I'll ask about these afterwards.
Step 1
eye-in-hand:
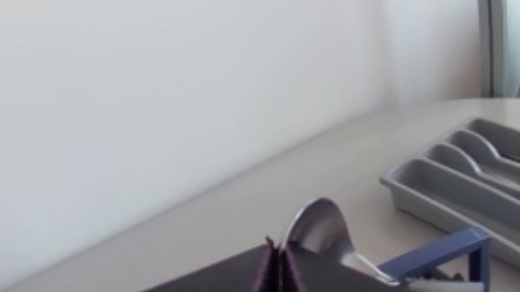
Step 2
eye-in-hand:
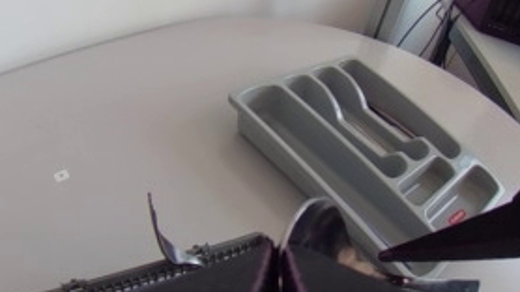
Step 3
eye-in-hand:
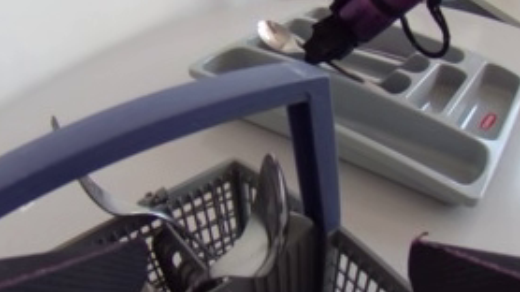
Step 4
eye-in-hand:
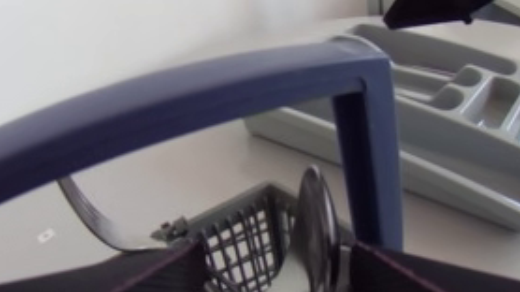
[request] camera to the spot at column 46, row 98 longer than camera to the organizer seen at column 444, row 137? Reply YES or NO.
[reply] YES
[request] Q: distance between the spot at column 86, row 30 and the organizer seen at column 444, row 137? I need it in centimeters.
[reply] 56.2cm
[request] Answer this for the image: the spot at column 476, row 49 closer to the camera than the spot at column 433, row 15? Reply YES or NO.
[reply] NO
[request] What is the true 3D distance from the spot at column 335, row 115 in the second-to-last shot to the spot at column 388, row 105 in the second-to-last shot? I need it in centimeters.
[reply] 7.0cm
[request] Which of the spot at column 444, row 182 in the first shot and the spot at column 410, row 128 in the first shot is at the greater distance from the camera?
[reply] The spot at column 410, row 128 in the first shot
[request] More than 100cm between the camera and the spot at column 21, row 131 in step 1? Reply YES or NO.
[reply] NO
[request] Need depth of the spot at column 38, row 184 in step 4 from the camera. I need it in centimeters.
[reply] 6.8cm
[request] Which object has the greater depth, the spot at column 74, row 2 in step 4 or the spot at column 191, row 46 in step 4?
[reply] The spot at column 191, row 46 in step 4
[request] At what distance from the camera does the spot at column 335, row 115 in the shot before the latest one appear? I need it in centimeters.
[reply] 48.8cm
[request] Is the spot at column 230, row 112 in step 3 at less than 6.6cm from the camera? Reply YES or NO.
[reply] NO
